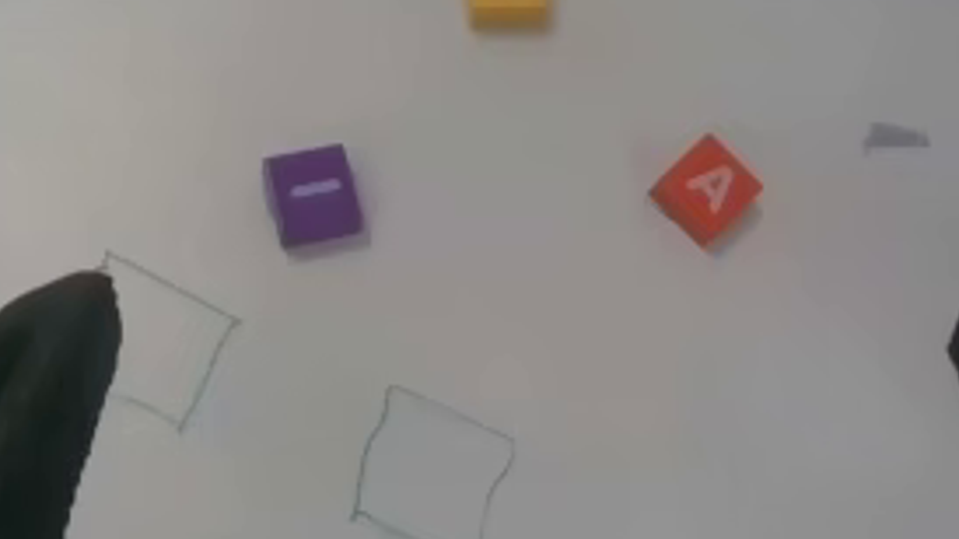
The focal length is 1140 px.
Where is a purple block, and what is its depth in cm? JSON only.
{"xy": [309, 176], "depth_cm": 40.4}
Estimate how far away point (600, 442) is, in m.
0.417
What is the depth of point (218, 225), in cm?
41.2
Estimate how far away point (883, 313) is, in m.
0.445
